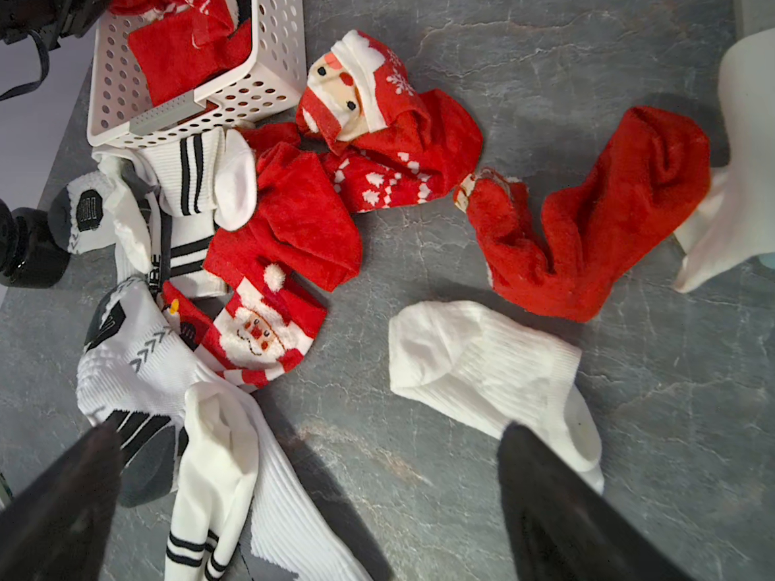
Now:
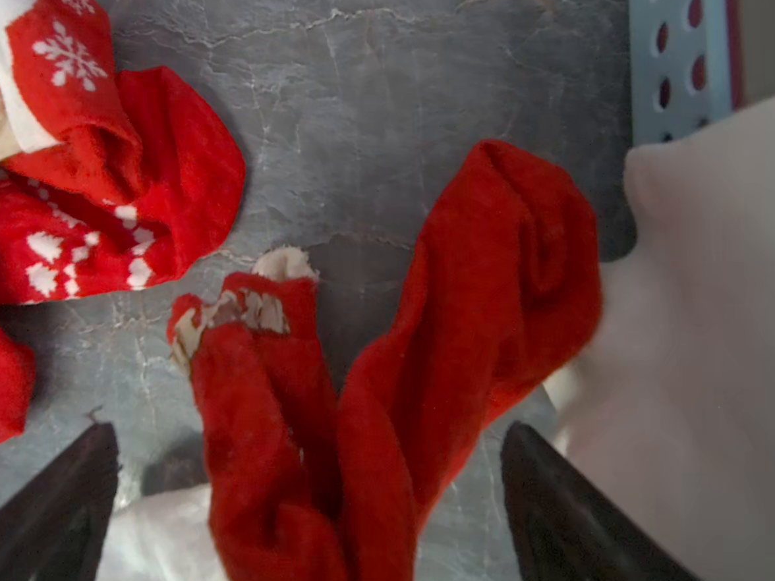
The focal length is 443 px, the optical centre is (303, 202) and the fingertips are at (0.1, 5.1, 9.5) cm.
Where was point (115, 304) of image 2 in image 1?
[405, 215]
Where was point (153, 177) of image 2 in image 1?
[433, 141]
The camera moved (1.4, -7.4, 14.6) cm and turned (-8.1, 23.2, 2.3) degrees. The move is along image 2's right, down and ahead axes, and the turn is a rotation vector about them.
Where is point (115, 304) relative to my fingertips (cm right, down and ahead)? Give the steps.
In image 1: (405, 215)
Lens distortion: small
Corrected for the turn = (405, 215) rotated by (8.1, -23.2, -2.3) degrees = (222, 151)
Disparity in y = 151 - 304 = -153 px
Pixels from centre = 151 - 202 = -51 px
Depth = (focal length * move down - pixels from centre * move ahead) / disparity = (443 * (-7.4) - (-51) * 14.6) / (-153) = (-3278.2 - (-744.6)) / (-153) = -2533.6 / (-153) = 16.6 cm
Right of the camera ~ -7.1 cm
Down from the camera ~ 3.6 cm
From the fingertips = (right, down, depth) - fingertips = (-7.1, 3.6, 16.6) - (0.1, 5.1, 9.5) = (-7.2, -1.5, 7.1) cm
Is that point where the fingertips would close? no
